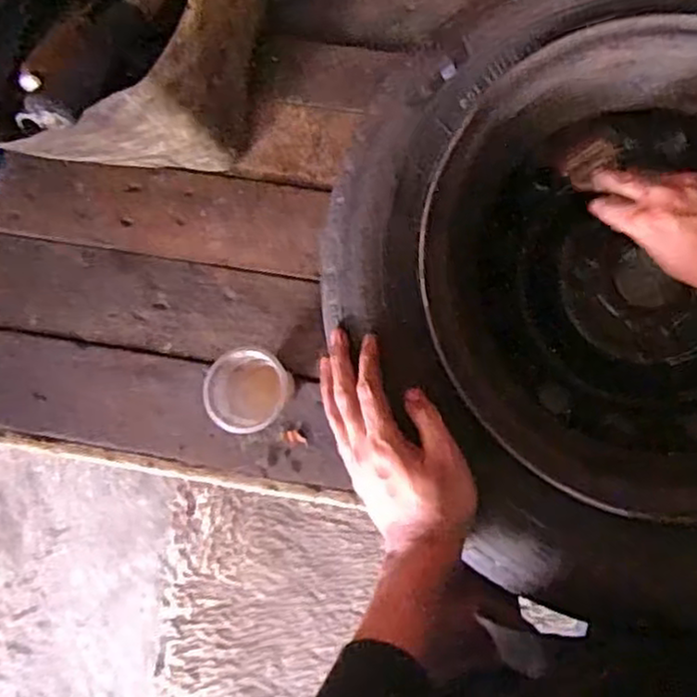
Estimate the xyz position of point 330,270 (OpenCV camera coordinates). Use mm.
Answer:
(-11, -64, 571)

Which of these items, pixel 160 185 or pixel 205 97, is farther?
pixel 160 185

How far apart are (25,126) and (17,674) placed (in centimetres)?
126.6

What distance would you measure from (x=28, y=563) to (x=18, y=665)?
0.587 feet

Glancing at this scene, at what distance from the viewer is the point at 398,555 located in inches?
19.68

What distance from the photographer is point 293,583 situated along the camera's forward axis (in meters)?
1.366

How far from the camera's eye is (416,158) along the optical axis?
0.552 meters

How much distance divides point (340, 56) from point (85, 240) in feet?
1.076

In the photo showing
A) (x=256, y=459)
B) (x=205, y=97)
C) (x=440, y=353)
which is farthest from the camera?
(x=256, y=459)

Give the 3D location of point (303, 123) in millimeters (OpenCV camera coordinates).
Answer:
(-46, -242, 758)

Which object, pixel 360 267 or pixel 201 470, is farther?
pixel 201 470

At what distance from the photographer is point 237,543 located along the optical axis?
1.385m

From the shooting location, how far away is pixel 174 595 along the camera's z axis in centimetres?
139.0

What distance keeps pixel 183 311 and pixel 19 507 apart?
986mm

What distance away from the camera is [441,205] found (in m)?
0.544

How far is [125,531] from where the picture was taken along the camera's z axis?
145.8 cm

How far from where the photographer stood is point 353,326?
552 mm

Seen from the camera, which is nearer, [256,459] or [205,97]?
[205,97]

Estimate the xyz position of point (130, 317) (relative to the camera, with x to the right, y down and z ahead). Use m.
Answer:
(-0.213, -0.036, 0.764)

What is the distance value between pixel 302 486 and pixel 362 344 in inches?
9.22

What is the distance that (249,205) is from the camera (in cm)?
75.3

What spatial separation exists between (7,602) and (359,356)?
4.186ft

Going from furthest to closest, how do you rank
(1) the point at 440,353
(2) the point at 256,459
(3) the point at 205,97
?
(2) the point at 256,459
(3) the point at 205,97
(1) the point at 440,353
